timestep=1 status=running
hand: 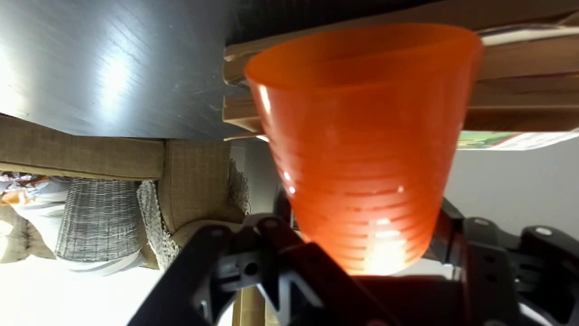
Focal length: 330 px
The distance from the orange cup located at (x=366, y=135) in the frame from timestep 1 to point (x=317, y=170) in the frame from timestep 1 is 2.1 centimetres.
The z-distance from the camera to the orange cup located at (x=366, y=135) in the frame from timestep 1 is 9.2 centimetres.
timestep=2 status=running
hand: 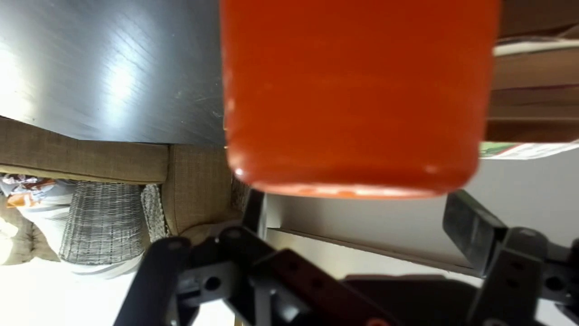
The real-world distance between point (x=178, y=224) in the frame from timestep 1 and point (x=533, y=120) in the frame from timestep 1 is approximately 106.9 centimetres.
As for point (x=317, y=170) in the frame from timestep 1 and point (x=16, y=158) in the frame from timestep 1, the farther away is point (x=16, y=158) in the frame from timestep 1.
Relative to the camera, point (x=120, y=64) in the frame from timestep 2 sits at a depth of 22.3 centimetres.
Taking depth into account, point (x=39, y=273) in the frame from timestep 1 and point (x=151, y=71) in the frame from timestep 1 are 179.3 centimetres apart.
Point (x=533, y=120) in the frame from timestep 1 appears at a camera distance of 14.8 centimetres.
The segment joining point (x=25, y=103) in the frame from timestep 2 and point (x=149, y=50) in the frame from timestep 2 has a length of 21.1 centimetres.
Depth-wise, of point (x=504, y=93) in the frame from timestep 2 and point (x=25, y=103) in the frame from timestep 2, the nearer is point (x=504, y=93) in the frame from timestep 2.
